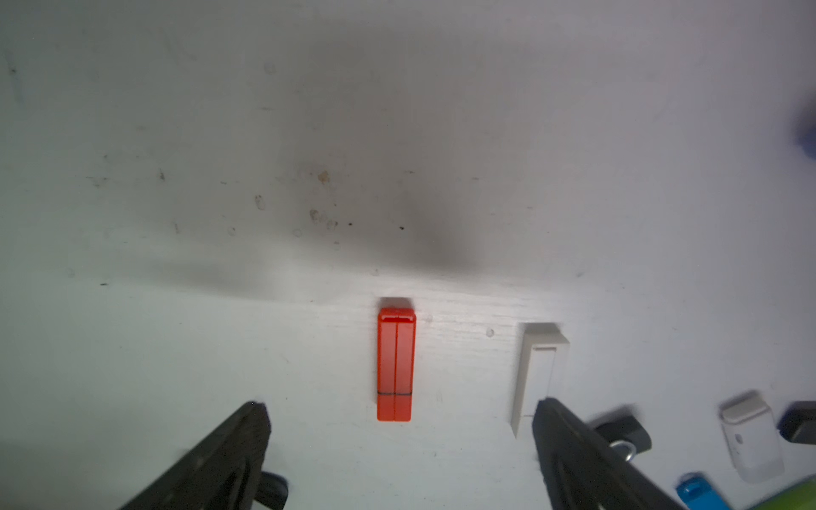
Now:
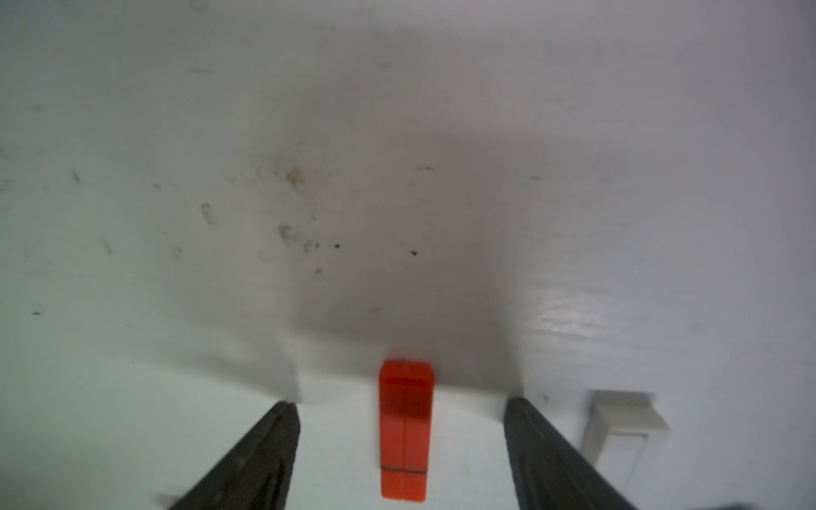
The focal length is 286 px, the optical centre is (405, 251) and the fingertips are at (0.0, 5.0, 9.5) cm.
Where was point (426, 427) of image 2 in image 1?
[411, 358]
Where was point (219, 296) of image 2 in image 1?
[260, 264]
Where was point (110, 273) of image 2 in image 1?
[175, 249]
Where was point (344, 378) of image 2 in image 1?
[351, 325]
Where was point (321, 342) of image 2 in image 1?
[335, 297]
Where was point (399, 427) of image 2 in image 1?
[391, 360]
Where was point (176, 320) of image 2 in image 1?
[223, 285]
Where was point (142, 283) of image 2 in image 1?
[200, 256]
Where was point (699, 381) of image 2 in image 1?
[586, 310]
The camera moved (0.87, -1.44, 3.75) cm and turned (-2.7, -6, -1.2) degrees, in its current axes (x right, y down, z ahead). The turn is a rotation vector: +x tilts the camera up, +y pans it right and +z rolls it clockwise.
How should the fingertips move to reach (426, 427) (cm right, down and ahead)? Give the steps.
In image 1: (411, 358)
Lens distortion: small
Corrected for the turn = (411, 358) rotated by (2.7, 6, 1.2) degrees = (439, 344)
Disparity in y = 344 - 427 = -83 px
Pixels from centre = 344 - 251 = 93 px
Depth = (focal length * move down - pixels from centre * move ahead) / disparity = (286 * (-1.44) - 93 * 3.75) / (-83) = (-411.84 - 348.75) / (-83) = -760.59 / (-83) = 9.2 cm
Right of the camera: about 0.7 cm
Down from the camera: about 5.3 cm
From the fingertips = (right, down, depth) - fingertips = (0.7, 5.3, 9.2) - (0.0, 5.0, 9.5) = (0.7, 0.3, -0.3) cm
Between the fingers? yes
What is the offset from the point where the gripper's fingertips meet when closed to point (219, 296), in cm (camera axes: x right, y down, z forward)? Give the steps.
In image 1: (260, 264)
Lens distortion: small
Corrected for the turn = (260, 264) rotated by (2.7, 6, 1.2) degrees = (296, 248)
Disparity in x = 296 - 219 = 77 px
Pixels from centre = 296 - 405 = -109 px
Depth = (focal length * move right - pixels from centre * move ahead) / disparity = (286 * 0.87 - (-109) * 3.75) / 77 = (248.82 - (-408.75)) / 77 = 657.57 / 77 = 8.5 cm
Right of the camera = (x - centre x) * depth / focal length = (219 - 405) * 8.5 / 286 = -5.5 cm
Down from the camera = (y - centre y) * depth / focal length = (296 - 251) * 8.5 / 286 = 1.3 cm
From the fingertips = (right, down, depth) - fingertips = (-5.5, 1.3, 8.5) - (0.0, 5.0, 9.5) = (-5.5, -3.7, -1.0) cm
Between the fingers? no
